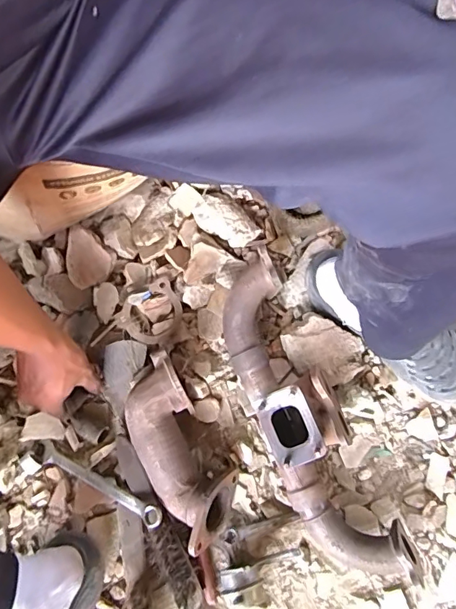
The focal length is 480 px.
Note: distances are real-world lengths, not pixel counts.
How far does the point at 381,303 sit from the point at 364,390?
0.675 ft

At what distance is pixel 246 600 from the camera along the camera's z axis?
1.938ft

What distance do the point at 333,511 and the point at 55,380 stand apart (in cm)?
38.3

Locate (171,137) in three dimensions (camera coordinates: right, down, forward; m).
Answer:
(-0.036, -0.107, 0.308)

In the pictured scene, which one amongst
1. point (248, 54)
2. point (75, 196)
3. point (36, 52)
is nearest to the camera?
point (248, 54)

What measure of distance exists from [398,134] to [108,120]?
0.724 feet

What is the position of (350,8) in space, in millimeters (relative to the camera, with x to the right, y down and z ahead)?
(55, -133, 216)

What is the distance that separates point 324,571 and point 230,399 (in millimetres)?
257

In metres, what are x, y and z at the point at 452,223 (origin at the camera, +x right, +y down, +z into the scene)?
(0.107, -0.039, 0.229)

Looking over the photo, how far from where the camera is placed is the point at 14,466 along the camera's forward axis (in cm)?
65.5

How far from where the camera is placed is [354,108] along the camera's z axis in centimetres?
21.6

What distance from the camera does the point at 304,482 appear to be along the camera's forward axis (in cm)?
60.8

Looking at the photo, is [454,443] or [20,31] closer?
[20,31]

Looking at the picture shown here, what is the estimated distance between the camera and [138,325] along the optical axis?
26.62 inches

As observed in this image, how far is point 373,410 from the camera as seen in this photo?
669mm

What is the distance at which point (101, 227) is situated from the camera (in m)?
0.698

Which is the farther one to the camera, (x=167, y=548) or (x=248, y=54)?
(x=167, y=548)

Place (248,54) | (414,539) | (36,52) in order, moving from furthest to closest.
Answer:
1. (414,539)
2. (36,52)
3. (248,54)

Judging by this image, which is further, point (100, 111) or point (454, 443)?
point (454, 443)

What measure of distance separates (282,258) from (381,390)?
9.24 inches

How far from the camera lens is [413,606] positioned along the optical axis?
618 mm

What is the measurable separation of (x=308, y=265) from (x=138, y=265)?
0.243 meters

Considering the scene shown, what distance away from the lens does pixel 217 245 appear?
27.34 inches
